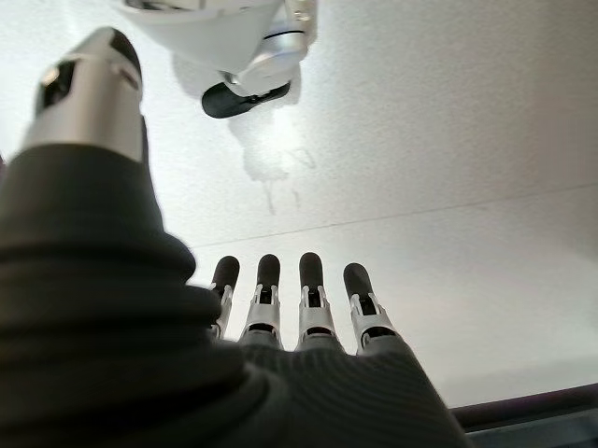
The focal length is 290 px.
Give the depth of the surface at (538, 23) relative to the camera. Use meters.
0.651
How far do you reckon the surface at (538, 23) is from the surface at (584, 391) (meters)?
1.365
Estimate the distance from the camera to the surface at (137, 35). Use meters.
0.582
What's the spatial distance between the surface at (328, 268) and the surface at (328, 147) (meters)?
0.343
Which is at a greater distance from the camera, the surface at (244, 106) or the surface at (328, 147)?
surface at (328, 147)
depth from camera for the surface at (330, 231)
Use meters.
0.782
